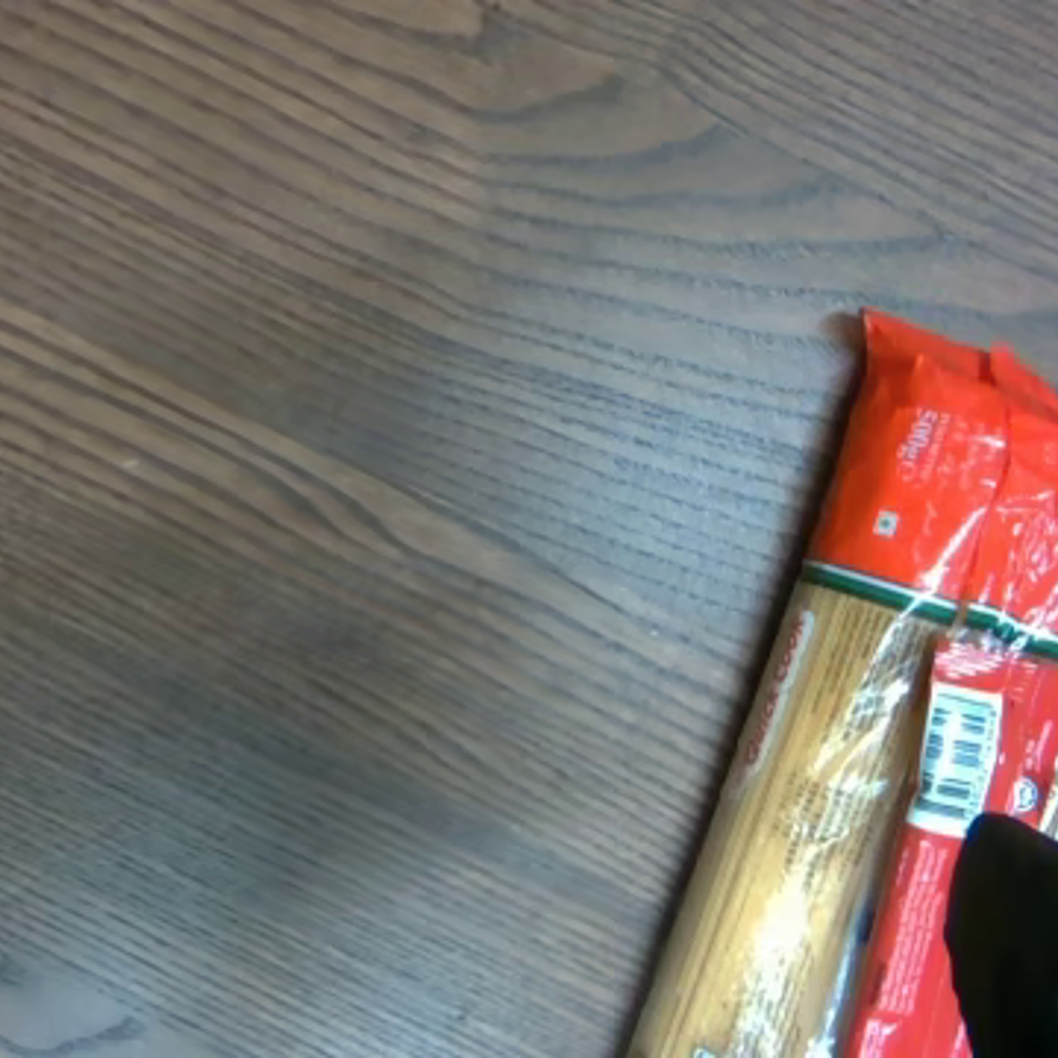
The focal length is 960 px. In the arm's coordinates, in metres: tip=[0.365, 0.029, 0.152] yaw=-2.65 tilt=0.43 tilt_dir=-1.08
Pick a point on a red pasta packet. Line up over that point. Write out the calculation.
Red pasta packet: pixel (1056, 577)
Spot straight below the gripper: (425, 644)
Offset right in the picture ≈ 0.142 m
Offset up in the picture ≈ 0.022 m
Picture right, in the arm's axes = (cos(yaw), sin(yaw)) = (cos(-2.65), sin(-2.65)) = (-0.882, -0.472)
Picture up, in the arm's axes = (-sin(yaw), cos(yaw)) = (0.472, -0.882)
Move = offset right × picture right + offset up × picture up = 0.142 × (-0.882, -0.472) + 0.022 × (0.472, -0.882) = (-0.115, -0.086) m
Target = tip + move = (0.365, 0.029) + (-0.115, -0.086) = (0.250, -0.057) m
Distance to move = √((-0.115)² + (-0.086)²) = 0.144 m
Lined up already (within 0.02 m)? 0.144 ≥ 0.02, so no
